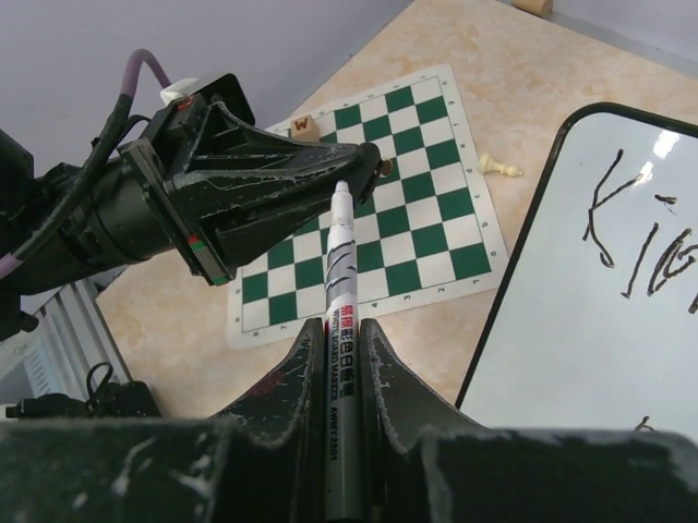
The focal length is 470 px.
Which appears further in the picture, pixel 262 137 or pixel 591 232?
pixel 591 232

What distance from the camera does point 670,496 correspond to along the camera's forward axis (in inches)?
1.24

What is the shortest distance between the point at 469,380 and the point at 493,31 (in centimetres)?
48.2

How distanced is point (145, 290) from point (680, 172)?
621 millimetres

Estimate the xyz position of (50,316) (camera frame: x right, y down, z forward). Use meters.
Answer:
(-0.439, 0.081, 0.698)

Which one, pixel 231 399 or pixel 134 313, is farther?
pixel 134 313

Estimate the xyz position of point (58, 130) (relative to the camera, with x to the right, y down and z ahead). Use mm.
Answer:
(-356, -161, 582)

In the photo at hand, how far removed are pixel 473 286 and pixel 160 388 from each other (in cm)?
39.2

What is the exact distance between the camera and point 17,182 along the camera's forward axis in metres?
0.230

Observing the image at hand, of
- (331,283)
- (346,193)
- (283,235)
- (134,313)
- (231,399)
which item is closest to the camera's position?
(331,283)

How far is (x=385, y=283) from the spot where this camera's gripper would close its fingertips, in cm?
37.5

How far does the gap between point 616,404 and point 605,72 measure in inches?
16.11

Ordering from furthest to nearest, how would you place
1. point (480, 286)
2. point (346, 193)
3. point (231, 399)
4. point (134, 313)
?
point (134, 313)
point (231, 399)
point (480, 286)
point (346, 193)

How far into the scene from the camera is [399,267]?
0.524 m

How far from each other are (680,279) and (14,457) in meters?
0.302

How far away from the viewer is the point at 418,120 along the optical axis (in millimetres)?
604

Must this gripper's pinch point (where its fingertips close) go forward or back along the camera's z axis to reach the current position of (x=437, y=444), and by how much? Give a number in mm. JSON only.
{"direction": "back", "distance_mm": 115}

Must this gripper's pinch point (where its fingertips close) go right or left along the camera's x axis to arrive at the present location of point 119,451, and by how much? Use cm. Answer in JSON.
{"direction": "left", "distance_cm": 1.6}

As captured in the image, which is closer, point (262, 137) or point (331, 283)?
point (331, 283)

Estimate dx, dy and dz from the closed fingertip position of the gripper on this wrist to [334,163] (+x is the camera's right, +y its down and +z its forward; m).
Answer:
(-0.006, -0.064, 0.060)

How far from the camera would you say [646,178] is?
0.829ft

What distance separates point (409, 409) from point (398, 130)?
1.859 feet

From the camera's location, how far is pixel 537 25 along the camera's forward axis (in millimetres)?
601

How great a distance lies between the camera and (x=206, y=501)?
0.103 ft

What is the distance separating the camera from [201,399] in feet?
1.803

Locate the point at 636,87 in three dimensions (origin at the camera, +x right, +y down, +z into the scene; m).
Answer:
(0.319, -0.193, 0.512)

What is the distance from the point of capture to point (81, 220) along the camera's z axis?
24.1 cm
